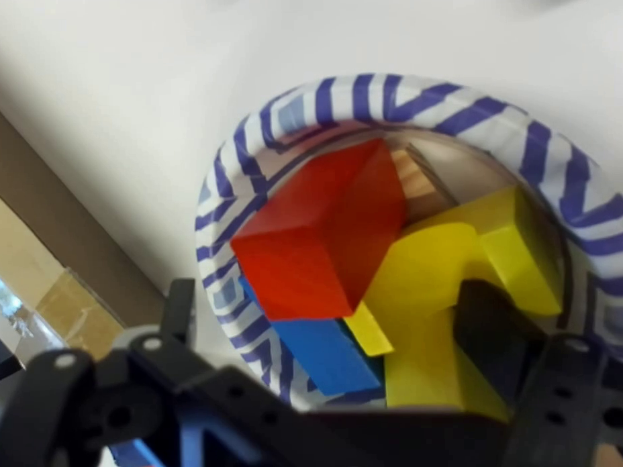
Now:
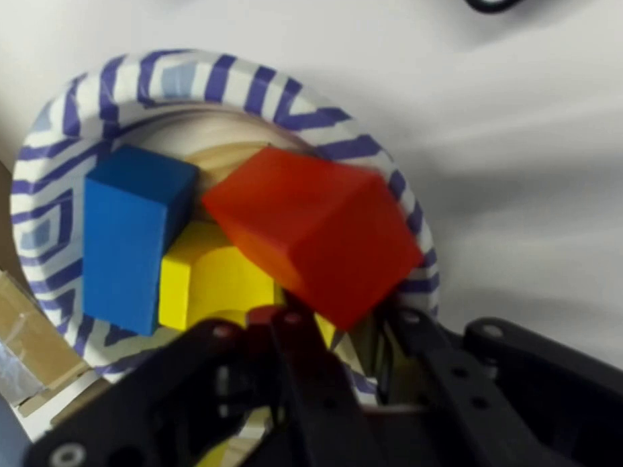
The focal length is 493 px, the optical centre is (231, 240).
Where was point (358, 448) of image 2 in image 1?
on the gripper
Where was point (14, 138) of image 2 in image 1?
[63, 143]
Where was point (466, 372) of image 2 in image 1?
on the gripper
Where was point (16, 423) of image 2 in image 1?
hidden
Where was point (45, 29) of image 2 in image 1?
[98, 32]
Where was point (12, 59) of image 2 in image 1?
[63, 64]
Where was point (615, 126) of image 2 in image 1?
out of view
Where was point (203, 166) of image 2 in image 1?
hidden
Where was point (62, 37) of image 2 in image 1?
[114, 39]
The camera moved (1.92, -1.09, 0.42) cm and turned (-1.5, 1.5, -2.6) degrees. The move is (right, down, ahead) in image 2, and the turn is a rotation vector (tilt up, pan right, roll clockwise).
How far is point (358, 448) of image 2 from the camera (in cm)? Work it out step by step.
Match in image 1: it moves with the camera, so can't triangulate
Depth ≈ 7.5 cm
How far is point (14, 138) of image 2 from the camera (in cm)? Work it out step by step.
Match in image 1: (63, 143)
Lens distortion: small
Without the rotation = (63, 143) rotated by (1.5, -1.5, 2.6) degrees = (52, 121)
Shift in x = 52 - 14 = 38 px
Pixels from centre = 52 - 231 = -179 px
Depth = (focal length · move right - pixels from centre · move ahead) / shift = (493 · 1.92 - (-179) · 0.42) / 38 = (946.56 - (-75.18)) / 38 = 1021.74 / 38 = 26.9 cm
